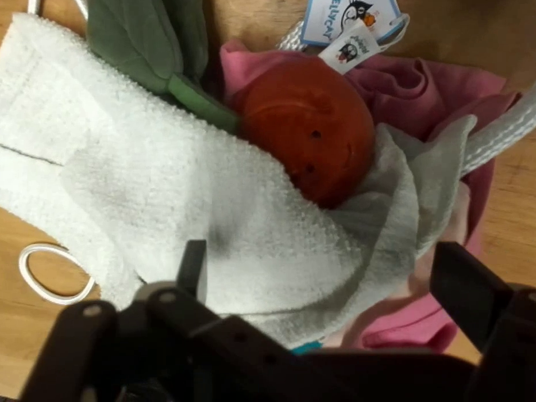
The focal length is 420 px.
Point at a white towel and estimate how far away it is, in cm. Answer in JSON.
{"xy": [115, 171], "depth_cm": 22.2}
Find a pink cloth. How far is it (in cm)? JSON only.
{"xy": [419, 93], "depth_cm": 20.9}
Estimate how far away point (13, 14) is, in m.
0.256
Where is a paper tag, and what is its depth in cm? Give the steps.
Location: (340, 6)
Edges: (305, 16), (398, 16)
Size in the image = 398 − 305 = 93 px
Physical size ≈ 5.0 cm
Depth = focal length × physical size ÷ size in the image = 420 × 5.0 ÷ 93 = 22.6 cm
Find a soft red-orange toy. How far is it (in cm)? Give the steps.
Location: (301, 109)
Edges: (259, 76), (364, 175)
Size in the image = √((364 − 259)² + (175 − 76)²) = 144 px
Physical size ≈ 6.5 cm
Depth = focal length × physical size ÷ size in the image = 420 × 6.5 ÷ 144 = 19.0 cm
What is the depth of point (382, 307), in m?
0.189
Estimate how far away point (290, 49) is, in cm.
23.3
